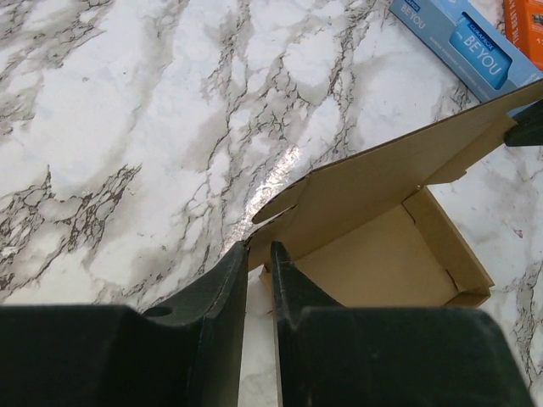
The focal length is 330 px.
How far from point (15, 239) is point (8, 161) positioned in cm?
5.4

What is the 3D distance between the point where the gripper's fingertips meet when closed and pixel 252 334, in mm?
87

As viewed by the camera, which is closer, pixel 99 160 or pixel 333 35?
pixel 99 160

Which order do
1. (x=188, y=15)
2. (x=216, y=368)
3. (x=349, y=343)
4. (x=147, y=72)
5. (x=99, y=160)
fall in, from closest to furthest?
(x=349, y=343), (x=216, y=368), (x=99, y=160), (x=147, y=72), (x=188, y=15)

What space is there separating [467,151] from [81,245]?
242 mm

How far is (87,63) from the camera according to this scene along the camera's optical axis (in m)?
0.247

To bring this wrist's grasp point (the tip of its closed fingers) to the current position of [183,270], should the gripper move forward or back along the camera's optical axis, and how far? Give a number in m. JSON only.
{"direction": "forward", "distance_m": 0.065}

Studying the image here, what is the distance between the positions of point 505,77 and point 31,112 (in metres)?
0.377

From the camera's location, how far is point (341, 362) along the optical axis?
0.098 ft

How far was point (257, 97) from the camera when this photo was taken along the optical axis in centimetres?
26.4

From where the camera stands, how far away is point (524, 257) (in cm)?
26.4

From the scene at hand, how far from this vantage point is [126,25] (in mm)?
264

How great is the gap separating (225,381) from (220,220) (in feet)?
0.526

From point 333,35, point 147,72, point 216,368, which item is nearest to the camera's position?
point 216,368

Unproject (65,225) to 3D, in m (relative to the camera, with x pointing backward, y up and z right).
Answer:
(-0.210, -0.011, -0.133)

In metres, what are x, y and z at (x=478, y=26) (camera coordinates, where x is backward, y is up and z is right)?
(-0.293, 0.161, 0.183)

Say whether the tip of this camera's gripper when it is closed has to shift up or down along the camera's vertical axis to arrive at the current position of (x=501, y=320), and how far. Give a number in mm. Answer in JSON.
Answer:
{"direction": "down", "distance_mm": 65}

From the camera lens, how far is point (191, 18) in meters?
0.277

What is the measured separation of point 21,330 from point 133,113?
0.238 m

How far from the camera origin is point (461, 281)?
9.29 inches

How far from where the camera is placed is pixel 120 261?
210 millimetres

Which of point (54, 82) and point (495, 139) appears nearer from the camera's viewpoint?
point (495, 139)

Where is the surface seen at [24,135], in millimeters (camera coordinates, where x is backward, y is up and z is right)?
(-223, 49, -169)

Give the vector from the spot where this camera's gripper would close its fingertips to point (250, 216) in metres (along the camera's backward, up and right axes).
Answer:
(-0.084, 0.012, -0.010)

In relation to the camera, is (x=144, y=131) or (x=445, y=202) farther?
(x=445, y=202)

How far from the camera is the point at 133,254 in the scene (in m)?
0.212
